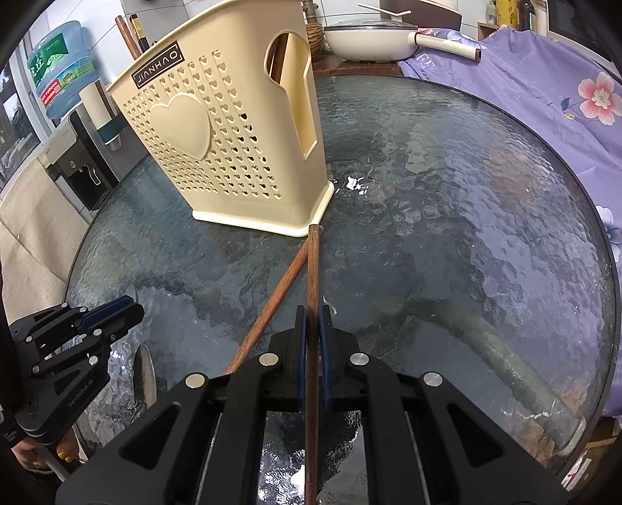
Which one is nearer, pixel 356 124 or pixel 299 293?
pixel 299 293

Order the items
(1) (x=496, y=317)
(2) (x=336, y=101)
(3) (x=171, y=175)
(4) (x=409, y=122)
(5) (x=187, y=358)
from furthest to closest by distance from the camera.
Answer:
1. (2) (x=336, y=101)
2. (4) (x=409, y=122)
3. (3) (x=171, y=175)
4. (5) (x=187, y=358)
5. (1) (x=496, y=317)

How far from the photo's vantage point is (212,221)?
207 mm

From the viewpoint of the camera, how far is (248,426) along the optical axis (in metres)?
0.05

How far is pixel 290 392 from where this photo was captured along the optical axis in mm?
67

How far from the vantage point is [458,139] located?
222 mm

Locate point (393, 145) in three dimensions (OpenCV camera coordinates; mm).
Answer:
(89, -114, 231)

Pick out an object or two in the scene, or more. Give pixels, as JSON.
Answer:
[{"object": "purple flowered cloth", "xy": [544, 89]}, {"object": "water dispenser", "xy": [77, 148]}, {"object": "white pan", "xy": [369, 39]}]

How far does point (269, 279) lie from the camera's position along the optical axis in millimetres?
161

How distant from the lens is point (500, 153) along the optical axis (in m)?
0.20

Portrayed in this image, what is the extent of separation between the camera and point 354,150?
23.6cm

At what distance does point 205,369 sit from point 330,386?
3.99 inches

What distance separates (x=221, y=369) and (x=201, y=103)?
154 mm

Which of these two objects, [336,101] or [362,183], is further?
[336,101]

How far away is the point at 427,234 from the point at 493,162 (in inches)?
5.74

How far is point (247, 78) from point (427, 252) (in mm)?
148

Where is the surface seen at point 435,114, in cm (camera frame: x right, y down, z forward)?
(18.0, -19.7, 26.9)

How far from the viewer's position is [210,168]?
147mm
